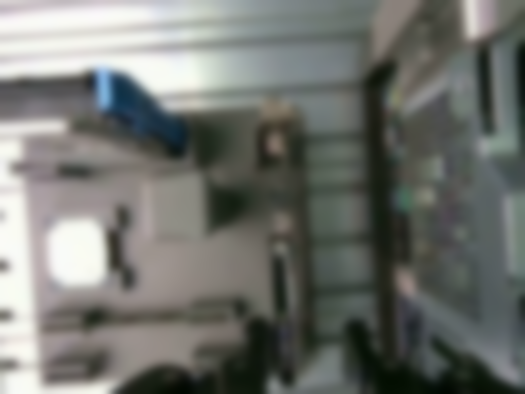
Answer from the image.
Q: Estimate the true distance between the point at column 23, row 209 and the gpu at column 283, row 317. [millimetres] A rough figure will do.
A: Approximately 231mm
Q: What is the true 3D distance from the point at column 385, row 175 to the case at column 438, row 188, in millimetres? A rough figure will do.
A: Approximately 89mm
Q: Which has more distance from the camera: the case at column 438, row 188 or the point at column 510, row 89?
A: The case at column 438, row 188
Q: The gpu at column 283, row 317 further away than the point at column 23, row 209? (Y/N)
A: N
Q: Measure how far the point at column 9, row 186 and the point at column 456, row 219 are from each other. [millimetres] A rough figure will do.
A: Approximately 329mm
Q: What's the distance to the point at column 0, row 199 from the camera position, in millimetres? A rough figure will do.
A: Approximately 331mm
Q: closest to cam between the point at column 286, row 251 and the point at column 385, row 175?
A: The point at column 286, row 251
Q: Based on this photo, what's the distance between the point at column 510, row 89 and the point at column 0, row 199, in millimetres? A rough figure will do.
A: Approximately 357mm
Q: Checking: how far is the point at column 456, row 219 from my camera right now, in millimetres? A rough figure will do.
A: Approximately 193mm
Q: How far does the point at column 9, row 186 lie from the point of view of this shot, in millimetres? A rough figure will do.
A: Approximately 331mm
